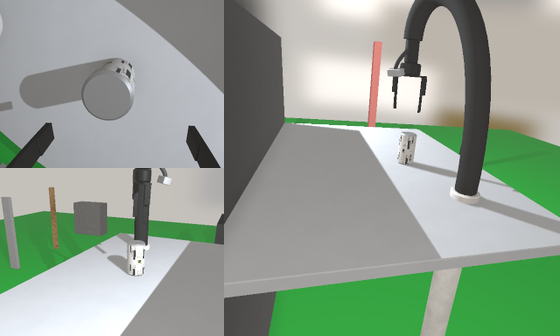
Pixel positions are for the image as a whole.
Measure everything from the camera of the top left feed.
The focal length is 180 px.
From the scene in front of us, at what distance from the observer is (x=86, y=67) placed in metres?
0.339

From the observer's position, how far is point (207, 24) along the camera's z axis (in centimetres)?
28.5

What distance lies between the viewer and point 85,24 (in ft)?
1.040

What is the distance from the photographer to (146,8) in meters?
0.295

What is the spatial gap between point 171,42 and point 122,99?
160 mm

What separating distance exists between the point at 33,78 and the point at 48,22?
0.121 m

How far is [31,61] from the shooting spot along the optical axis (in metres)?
0.351

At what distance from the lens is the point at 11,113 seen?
39.6 cm

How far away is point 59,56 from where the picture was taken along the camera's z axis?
1.115 ft

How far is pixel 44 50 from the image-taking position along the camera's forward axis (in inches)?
13.41

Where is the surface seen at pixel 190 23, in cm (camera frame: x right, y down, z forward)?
(13.9, -10.9, 29.0)

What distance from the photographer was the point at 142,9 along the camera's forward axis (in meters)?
0.296

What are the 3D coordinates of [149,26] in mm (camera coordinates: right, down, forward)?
(65, -102, 302)

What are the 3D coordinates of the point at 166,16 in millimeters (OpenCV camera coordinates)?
(95, -120, 293)
